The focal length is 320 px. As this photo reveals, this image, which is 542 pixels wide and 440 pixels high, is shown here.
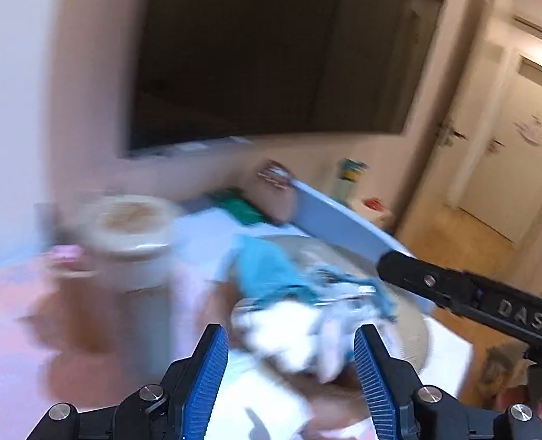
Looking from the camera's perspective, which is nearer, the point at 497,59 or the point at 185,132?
the point at 185,132

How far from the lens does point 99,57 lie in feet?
1.16

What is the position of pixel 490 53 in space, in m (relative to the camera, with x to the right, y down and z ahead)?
(1.254, -1.023, 1.374)

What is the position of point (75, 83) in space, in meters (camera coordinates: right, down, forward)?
(-0.265, -0.190, 0.350)

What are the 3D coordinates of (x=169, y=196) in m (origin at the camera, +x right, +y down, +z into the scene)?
(-0.193, -0.047, 0.593)

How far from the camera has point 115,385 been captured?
26.8cm

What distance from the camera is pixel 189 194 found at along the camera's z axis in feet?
2.08

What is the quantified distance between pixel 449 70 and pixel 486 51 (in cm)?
27.8

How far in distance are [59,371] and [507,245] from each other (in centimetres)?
400.7

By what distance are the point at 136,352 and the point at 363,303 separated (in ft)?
0.78

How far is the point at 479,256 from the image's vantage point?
2.53m

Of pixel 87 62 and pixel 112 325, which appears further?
pixel 87 62

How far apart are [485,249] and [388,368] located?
3.38 metres

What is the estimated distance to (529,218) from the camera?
2838 millimetres

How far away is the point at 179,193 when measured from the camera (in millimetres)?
609

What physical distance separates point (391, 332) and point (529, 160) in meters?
3.66

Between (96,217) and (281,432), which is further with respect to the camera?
(281,432)

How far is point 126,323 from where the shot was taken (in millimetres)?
196

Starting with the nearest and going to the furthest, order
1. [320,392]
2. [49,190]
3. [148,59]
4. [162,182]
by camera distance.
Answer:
[320,392] → [148,59] → [49,190] → [162,182]

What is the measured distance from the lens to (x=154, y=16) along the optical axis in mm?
301

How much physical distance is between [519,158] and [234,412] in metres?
3.88

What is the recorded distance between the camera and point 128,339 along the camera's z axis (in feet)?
0.68

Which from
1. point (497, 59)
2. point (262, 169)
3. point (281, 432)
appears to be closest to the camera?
point (281, 432)
